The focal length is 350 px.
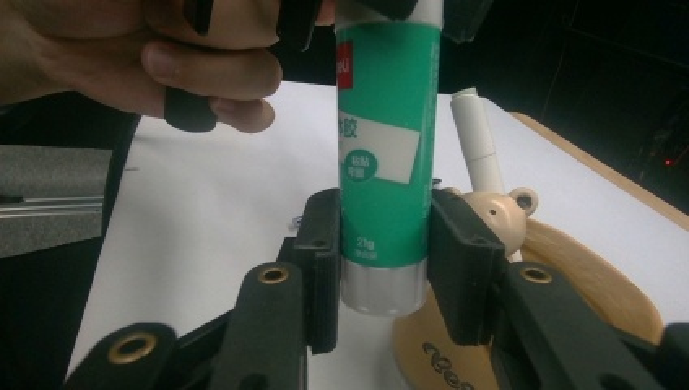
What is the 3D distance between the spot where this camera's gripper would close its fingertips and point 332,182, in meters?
0.185

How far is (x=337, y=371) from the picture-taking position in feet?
0.548

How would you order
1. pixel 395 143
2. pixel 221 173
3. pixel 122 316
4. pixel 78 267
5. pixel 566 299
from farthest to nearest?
pixel 78 267 → pixel 221 173 → pixel 122 316 → pixel 395 143 → pixel 566 299

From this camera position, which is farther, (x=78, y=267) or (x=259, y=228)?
(x=78, y=267)

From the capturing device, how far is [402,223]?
8.5cm

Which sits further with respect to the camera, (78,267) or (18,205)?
(18,205)

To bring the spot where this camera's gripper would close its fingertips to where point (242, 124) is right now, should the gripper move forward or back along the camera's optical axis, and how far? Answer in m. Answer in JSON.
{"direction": "forward", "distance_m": 0.061}

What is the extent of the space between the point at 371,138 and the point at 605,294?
0.134 m

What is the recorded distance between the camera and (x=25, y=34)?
0.527ft

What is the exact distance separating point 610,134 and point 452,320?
63.03 inches

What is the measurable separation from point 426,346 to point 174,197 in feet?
0.615

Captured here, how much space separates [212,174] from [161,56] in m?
0.140

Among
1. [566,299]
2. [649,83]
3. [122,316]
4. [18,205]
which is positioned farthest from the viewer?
[649,83]

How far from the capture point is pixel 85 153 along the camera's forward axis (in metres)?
1.255

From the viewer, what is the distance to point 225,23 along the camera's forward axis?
0.434 feet

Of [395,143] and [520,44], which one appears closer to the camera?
[395,143]

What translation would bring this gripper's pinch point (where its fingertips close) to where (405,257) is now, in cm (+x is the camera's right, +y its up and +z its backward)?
(0.6, -0.9, 2.6)

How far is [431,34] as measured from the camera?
0.076 metres

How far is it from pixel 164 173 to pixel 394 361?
204mm

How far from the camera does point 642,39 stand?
113.8 cm

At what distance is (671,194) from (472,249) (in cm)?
226.5

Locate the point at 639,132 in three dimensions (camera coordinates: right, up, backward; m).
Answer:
(1.090, 0.232, -1.298)

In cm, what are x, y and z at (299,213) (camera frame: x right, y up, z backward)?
(-3.3, -1.4, -25.5)

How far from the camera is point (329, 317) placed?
7.2cm

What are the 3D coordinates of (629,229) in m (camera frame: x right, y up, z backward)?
(0.269, -0.033, -0.332)

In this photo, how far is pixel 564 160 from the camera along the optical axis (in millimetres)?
440

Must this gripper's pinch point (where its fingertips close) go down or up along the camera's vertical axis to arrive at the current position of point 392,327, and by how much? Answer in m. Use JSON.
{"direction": "down", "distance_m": 0.060}
